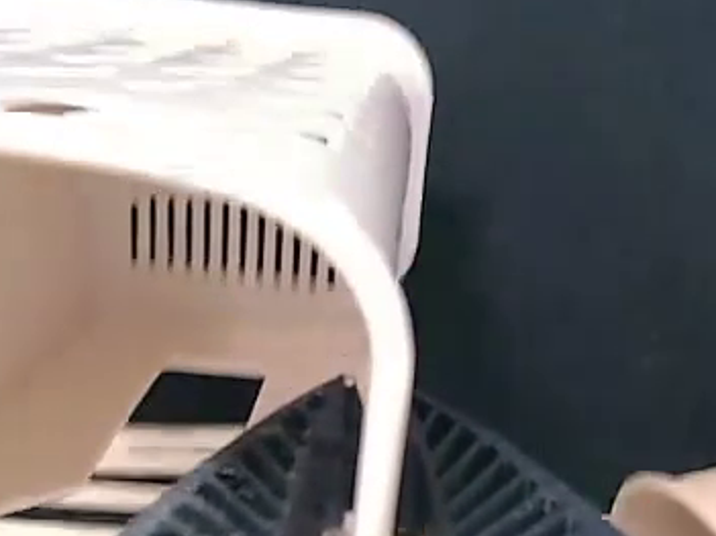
Find the depth of the surface at (686, 102).
(A) 10.0 inches
(B) 14.8 inches
A

How far into the scene is the surface at (211, 498), counting from the camera?
(A) 2.6 inches
(B) 6.7 inches
(C) 4.2 inches
(D) 10.8 inches
C

I want to know how far the surface at (211, 498) is from the surface at (464, 534).
(A) 3.0 inches
(B) 4.9 inches
(C) 1.1 inches
(D) 1.9 inches
C

